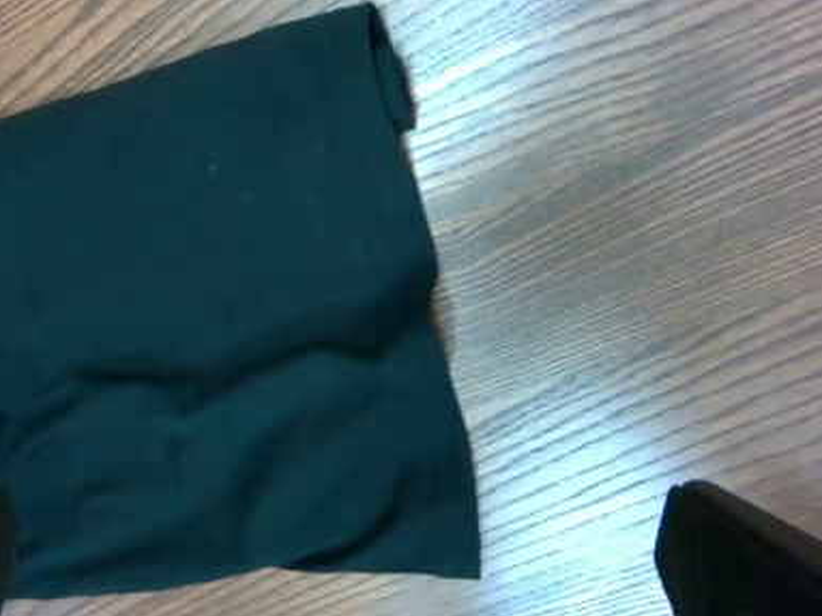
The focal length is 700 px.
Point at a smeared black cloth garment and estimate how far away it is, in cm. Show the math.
Pixel: (91, 308)
Opposite edges: (6, 120), (85, 592)
Apparent size = sqrt((85 - 6)**2 + (592 - 120)**2) = 479 px
Actual size ~ 29.1 cm
Distance = focal length * actual size / apparent size = 700 * 29.1 / 479 = 42.5 cm
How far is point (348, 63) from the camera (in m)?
0.34
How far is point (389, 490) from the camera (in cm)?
37.9
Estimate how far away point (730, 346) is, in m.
0.33
